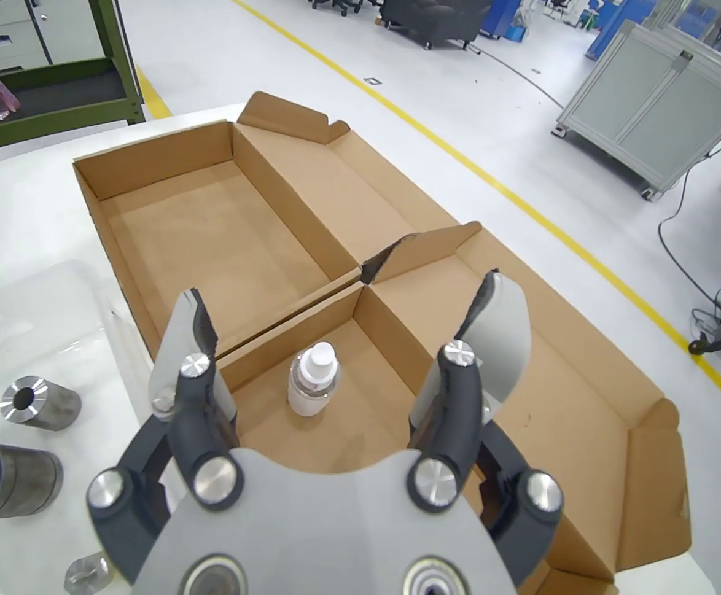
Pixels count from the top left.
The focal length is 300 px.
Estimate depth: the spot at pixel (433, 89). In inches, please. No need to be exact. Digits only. 82
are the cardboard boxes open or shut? open
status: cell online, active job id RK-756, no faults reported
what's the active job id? RK-756
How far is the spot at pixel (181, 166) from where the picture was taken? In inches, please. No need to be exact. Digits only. 16
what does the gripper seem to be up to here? picking or placing an item in a box
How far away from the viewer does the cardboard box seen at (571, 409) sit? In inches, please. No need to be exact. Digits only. 13
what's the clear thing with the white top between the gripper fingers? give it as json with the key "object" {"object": "small bottle"}
